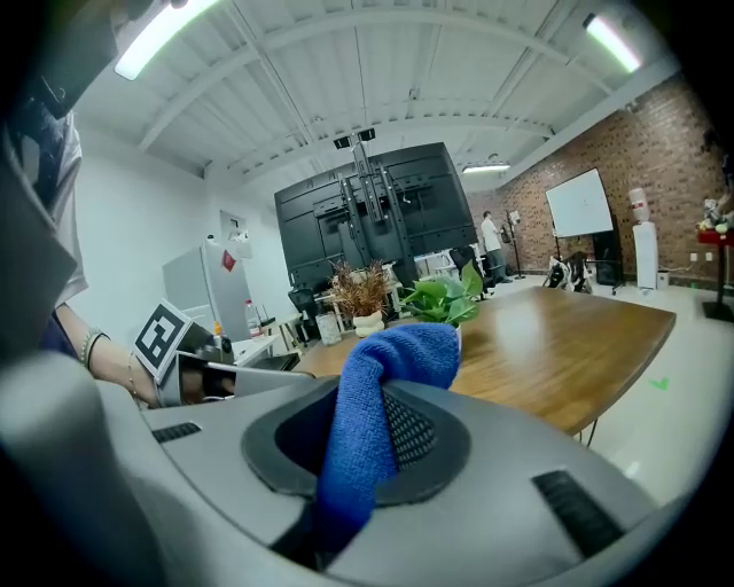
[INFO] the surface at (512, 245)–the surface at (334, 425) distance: 475.4cm.
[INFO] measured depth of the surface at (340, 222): 95.4cm.
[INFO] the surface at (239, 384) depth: 12.1cm.
